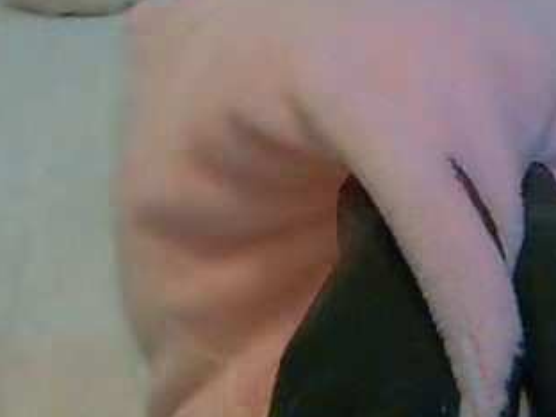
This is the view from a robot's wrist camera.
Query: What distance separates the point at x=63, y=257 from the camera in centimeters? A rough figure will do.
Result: 56
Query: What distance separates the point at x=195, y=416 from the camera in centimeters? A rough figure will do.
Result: 13
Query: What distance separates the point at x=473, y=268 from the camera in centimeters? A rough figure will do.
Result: 6
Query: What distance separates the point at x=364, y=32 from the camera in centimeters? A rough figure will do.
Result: 10
